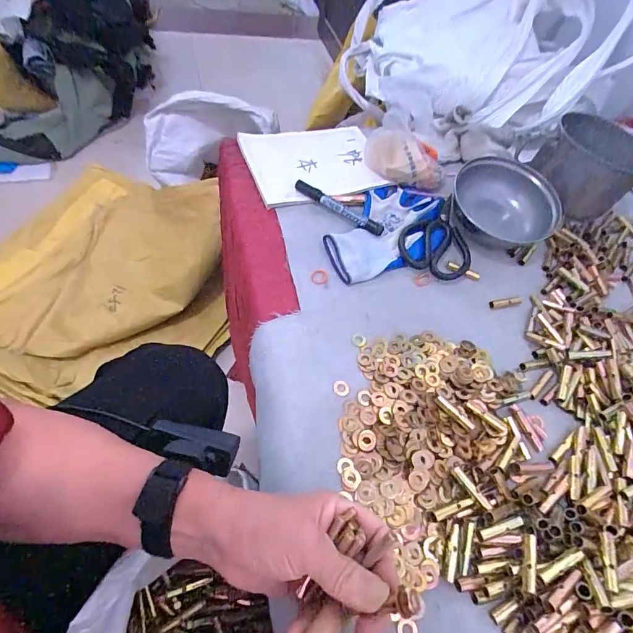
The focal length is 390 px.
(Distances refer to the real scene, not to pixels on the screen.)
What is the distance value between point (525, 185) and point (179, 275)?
2.007 ft

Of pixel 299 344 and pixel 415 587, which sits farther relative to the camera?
pixel 299 344

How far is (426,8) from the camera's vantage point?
0.77m

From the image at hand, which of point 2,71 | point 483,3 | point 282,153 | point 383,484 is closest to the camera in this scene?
point 383,484

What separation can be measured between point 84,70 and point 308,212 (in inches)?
30.57

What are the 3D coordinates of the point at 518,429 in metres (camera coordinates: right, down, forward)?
(0.205, 0.114, 0.395)

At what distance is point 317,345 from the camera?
409 millimetres

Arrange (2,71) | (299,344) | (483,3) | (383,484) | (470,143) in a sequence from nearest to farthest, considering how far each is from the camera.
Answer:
(383,484) → (299,344) → (470,143) → (483,3) → (2,71)

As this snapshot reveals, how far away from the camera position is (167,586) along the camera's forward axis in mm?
415

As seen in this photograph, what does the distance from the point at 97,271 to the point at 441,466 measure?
0.74 m

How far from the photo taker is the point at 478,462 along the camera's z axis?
36.8 cm

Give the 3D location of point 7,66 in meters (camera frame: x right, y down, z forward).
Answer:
(-0.681, -0.552, 0.862)

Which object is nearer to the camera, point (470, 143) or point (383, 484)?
point (383, 484)

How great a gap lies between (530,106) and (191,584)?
78.0 centimetres

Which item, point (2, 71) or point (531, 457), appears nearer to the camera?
point (531, 457)

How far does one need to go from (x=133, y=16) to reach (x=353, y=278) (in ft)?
3.09

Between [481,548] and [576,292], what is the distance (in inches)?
13.44

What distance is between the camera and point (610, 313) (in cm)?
48.2

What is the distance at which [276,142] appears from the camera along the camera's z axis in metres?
0.54

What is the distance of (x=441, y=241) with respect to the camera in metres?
0.51

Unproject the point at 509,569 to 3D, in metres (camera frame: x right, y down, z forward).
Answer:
(0.158, 0.207, 0.319)

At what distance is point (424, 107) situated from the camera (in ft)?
1.97

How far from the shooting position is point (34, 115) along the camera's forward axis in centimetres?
92.0
